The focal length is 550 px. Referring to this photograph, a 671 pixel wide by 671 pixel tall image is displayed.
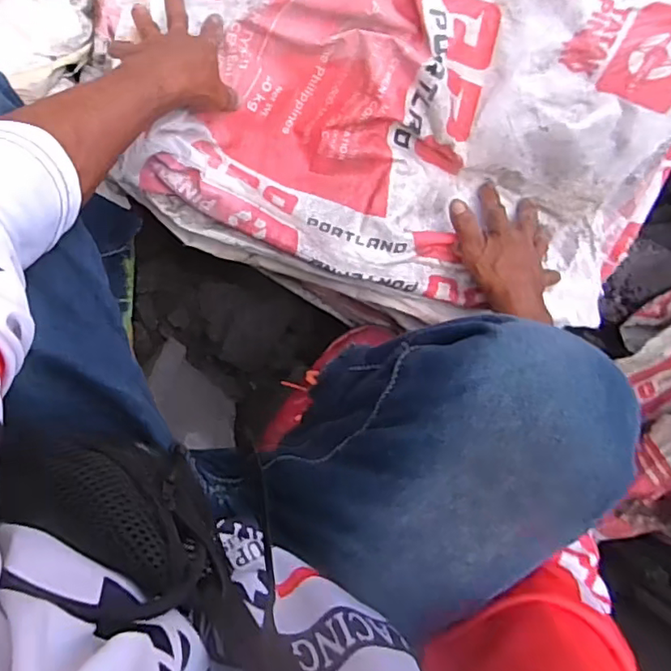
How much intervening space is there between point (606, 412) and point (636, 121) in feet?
1.354

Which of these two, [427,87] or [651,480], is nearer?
[427,87]

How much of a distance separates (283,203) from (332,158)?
0.076m

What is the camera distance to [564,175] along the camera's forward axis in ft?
2.125

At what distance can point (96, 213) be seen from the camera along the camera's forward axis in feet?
1.889

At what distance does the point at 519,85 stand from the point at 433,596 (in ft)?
1.516

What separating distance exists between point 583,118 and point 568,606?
1.444ft

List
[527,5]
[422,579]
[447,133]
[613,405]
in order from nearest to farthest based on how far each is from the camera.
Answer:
1. [613,405]
2. [422,579]
3. [527,5]
4. [447,133]

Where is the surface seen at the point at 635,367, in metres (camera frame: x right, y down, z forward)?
(0.373, 0.026, 0.811)

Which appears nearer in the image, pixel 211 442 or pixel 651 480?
pixel 211 442

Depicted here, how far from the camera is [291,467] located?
39.0cm

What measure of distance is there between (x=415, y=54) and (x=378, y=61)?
35 mm

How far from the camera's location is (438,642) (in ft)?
1.298

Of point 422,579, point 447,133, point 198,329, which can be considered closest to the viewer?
point 422,579

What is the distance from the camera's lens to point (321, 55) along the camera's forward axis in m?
0.538

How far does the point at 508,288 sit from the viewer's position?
56.1 cm

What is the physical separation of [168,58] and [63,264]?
0.188 metres

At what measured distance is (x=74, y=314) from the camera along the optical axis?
35.3 cm

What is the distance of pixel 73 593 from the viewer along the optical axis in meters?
0.216

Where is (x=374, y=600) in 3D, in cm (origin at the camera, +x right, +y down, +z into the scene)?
(1.7, 14.2, 35.4)

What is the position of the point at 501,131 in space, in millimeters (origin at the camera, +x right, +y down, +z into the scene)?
(171, -220, 591)

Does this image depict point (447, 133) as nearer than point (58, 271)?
No

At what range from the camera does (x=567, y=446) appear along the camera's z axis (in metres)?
0.292
